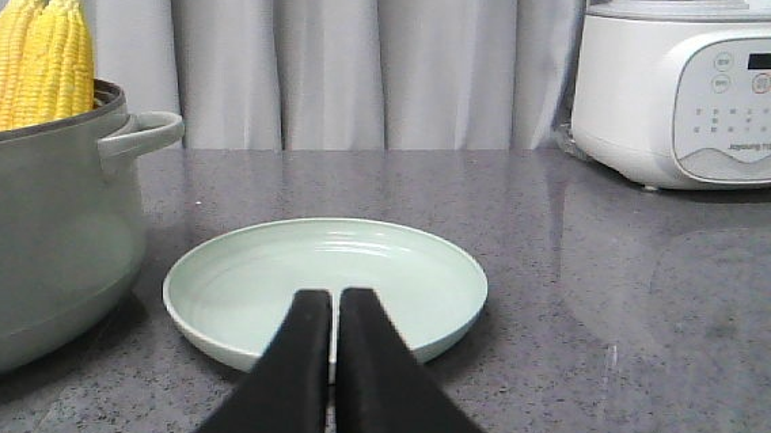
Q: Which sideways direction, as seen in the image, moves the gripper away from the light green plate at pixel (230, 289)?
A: right
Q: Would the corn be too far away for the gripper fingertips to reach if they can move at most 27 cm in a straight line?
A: yes
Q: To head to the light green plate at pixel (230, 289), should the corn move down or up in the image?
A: down
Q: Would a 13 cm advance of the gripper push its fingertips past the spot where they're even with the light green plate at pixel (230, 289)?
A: no
